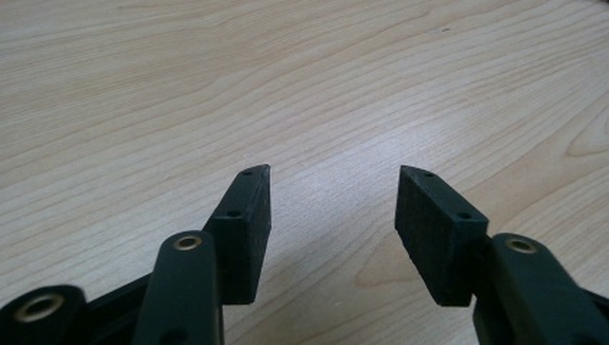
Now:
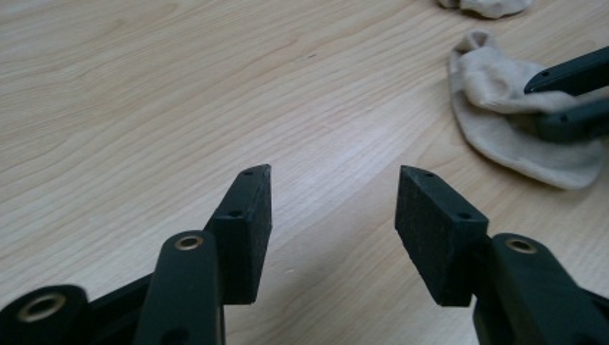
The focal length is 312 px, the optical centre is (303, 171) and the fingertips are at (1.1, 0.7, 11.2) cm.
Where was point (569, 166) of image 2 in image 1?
out of view
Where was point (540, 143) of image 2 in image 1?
out of view
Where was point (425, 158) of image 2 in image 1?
[577, 144]
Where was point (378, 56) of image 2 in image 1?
[516, 37]
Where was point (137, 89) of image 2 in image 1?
[276, 42]
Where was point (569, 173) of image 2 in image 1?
out of view
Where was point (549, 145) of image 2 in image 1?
out of view
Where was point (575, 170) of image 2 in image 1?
out of view
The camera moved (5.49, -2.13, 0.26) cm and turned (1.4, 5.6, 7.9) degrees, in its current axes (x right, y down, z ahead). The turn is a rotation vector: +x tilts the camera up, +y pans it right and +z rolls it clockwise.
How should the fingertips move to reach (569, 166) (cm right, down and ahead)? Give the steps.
Same point in image 1: out of view, so can't triangulate
Depth ≈ 15.8 cm
Right of the camera ≈ 13.7 cm
Down from the camera ≈ -0.3 cm
From the fingertips = (right, down, depth) - fingertips = (13.7, -0.3, 15.8) - (1.1, 0.7, 11.2) = (12.6, -1.0, 4.6) cm
Is that point where the fingertips would close? no
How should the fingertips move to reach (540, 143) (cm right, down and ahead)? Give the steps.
Same point in image 1: out of view, so can't triangulate
Depth ≈ 16.5 cm
Right of the camera ≈ 12.7 cm
Down from the camera ≈ -1.5 cm
From the fingertips = (right, down, depth) - fingertips = (12.7, -1.5, 16.5) - (1.1, 0.7, 11.2) = (11.6, -2.2, 5.3) cm
Is that point where the fingertips would close? no
